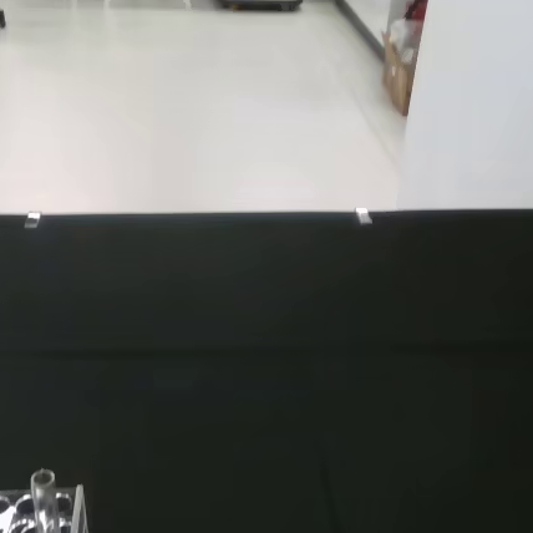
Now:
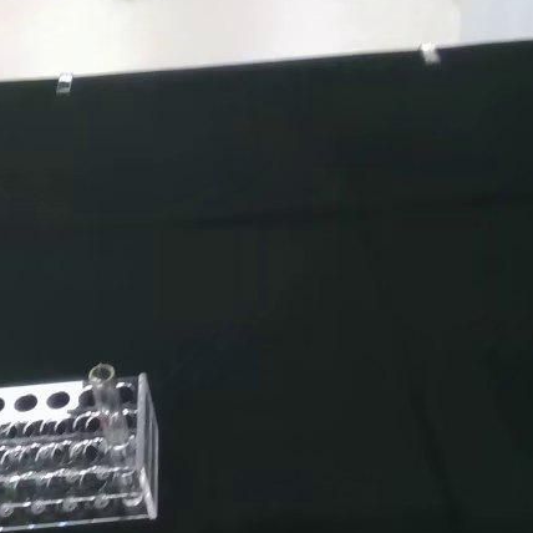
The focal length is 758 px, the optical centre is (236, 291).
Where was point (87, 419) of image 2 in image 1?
[23, 527]
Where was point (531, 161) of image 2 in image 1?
[447, 315]
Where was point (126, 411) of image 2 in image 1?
[61, 521]
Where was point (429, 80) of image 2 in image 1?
[362, 239]
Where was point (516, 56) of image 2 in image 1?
[438, 224]
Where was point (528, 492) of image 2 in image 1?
out of view
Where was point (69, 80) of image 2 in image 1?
[37, 217]
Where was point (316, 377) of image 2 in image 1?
[244, 500]
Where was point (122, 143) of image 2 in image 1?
[81, 275]
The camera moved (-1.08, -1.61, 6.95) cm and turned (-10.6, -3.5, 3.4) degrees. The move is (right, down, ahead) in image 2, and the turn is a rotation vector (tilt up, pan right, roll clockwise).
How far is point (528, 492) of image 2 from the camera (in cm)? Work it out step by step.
Match in image 1: out of view, so can't triangulate
Depth by eye ≈ 56.8 cm
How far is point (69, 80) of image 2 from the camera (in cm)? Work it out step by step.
Match in image 1: (37, 217)
Lens distortion: small
With the camera's turn undone = (37, 217) rotated by (10.6, 3.5, -3.4) degrees = (72, 84)
Shift in y = 84 - 80 = 4 px, too small to triangulate
Depth by eye ≈ 105.1 cm
